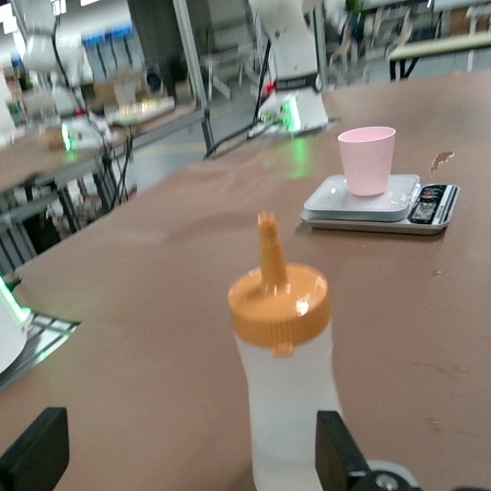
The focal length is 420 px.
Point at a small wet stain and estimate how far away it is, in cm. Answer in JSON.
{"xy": [445, 155], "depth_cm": 80.8}
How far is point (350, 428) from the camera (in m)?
0.325
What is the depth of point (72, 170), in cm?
150.9
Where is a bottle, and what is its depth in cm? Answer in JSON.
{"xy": [280, 303], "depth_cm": 21.0}
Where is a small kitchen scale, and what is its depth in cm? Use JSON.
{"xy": [411, 208], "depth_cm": 58.7}
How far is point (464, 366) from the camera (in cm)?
35.4
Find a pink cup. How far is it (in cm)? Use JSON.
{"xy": [365, 147], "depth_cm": 56.6}
